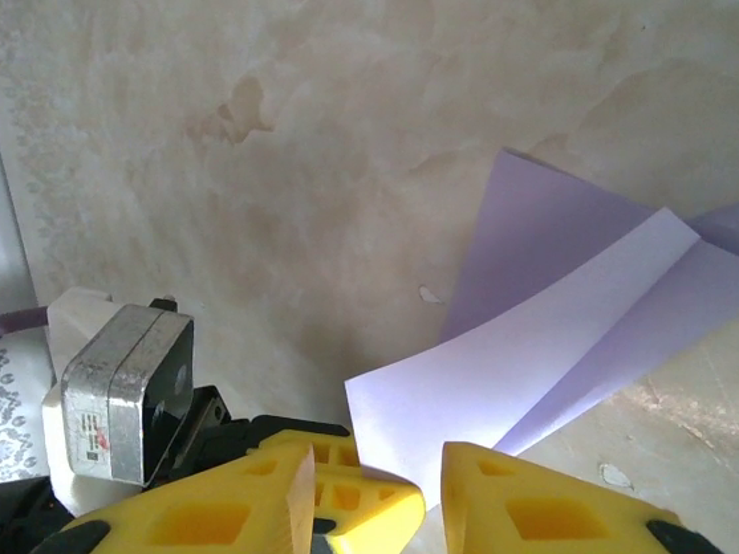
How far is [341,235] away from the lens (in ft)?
0.707

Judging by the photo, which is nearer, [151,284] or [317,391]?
[317,391]

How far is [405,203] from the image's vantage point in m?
0.187

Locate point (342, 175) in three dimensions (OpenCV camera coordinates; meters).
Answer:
(-0.010, -0.040, 0.207)

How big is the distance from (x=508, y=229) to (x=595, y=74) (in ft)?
0.162

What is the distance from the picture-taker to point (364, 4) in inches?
7.05

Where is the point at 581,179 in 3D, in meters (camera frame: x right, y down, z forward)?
(0.058, -0.027, 0.141)

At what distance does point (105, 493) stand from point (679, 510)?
0.578 ft

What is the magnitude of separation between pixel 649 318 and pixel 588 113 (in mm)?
57

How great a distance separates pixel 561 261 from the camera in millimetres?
150

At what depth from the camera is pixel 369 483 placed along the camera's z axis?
0.186 m

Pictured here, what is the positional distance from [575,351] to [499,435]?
40 mm

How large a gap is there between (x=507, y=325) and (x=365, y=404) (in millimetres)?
51

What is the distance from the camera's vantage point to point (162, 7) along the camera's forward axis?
27.5 centimetres

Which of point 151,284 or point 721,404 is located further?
point 151,284

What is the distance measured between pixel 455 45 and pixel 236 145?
0.133m

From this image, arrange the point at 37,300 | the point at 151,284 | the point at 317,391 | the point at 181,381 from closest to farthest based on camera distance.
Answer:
1. the point at 181,381
2. the point at 317,391
3. the point at 151,284
4. the point at 37,300

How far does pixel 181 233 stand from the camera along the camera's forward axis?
1.049ft

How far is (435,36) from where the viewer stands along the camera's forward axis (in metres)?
0.162

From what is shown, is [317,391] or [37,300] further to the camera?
[37,300]

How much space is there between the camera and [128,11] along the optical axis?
304 mm

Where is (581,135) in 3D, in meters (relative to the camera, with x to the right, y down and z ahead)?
(0.057, -0.038, 0.138)

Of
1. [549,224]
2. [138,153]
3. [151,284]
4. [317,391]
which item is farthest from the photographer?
[151,284]
